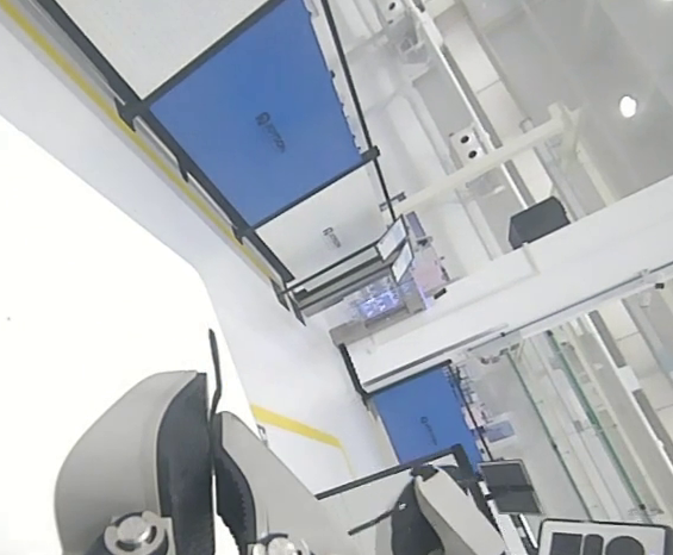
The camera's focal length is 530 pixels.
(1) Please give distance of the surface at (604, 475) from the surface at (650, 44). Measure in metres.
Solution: 3.015 m
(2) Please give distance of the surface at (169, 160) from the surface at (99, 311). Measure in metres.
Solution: 2.393 m
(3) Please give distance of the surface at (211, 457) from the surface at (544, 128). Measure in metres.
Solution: 4.627 m
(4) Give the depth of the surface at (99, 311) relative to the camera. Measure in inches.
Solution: 17.5 in
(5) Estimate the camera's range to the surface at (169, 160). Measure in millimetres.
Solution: 2673 mm
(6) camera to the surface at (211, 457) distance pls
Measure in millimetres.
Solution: 112 mm
